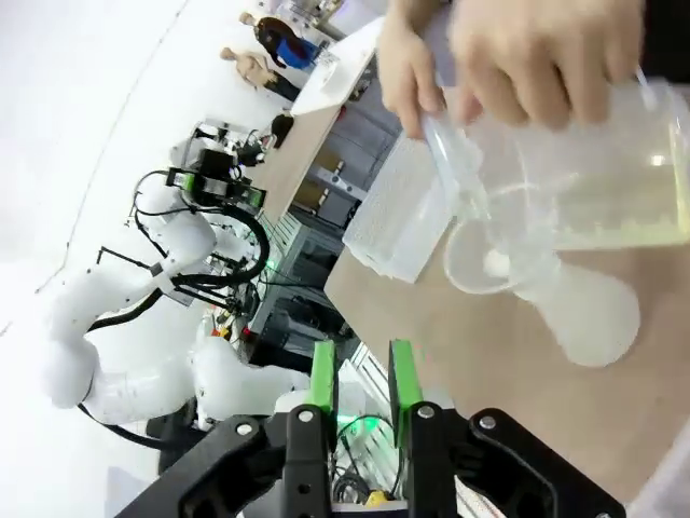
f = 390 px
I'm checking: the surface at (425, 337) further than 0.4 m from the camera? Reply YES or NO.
YES

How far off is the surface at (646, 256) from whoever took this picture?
0.35 m

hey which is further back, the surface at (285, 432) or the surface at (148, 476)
The surface at (148, 476)

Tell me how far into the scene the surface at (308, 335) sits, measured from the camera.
2.24 m

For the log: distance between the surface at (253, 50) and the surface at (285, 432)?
5.05 m

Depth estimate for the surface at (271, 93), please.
4.52 m

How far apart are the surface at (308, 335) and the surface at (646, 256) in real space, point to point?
2.02 m

